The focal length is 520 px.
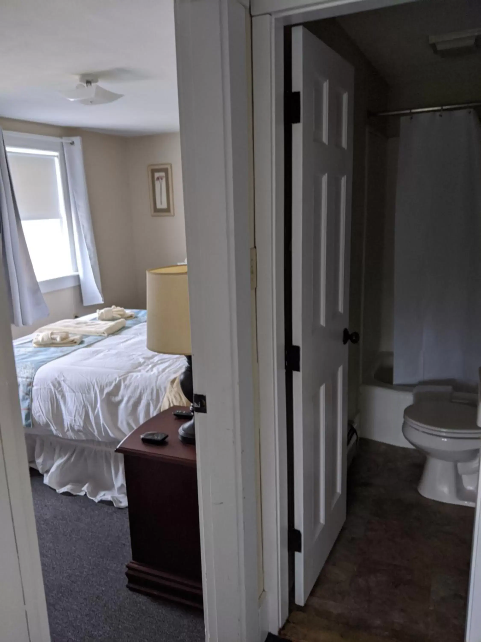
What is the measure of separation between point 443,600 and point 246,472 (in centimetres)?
101

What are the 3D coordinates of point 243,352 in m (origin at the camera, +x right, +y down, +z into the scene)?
(0.01, 0.09, 1.51)

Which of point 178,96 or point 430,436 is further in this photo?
point 430,436

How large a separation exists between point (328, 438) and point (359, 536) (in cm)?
60

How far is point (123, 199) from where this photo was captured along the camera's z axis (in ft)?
18.6

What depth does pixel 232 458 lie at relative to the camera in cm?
154

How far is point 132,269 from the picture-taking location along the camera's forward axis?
587cm

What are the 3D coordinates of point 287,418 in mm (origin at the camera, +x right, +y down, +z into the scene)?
(164, 338, 1790)

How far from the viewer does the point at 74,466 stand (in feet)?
9.52

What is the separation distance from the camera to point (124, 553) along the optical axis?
2.30 metres

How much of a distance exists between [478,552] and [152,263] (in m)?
4.84

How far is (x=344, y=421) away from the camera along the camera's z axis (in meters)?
2.23

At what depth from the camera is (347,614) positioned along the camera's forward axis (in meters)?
1.90

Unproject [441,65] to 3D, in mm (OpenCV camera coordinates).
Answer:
(1131, -1437, 2904)

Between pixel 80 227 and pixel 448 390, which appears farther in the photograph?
pixel 80 227

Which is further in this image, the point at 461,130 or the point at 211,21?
the point at 461,130

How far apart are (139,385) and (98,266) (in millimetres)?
2788

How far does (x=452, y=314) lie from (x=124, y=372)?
1968 mm

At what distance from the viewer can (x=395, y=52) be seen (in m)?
2.65

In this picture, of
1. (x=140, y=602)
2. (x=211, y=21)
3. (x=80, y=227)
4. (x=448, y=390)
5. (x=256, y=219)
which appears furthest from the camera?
(x=80, y=227)

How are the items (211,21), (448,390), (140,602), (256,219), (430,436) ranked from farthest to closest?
(448,390), (430,436), (140,602), (256,219), (211,21)

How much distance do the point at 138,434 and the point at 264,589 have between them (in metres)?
0.72

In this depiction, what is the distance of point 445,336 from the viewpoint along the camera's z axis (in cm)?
315
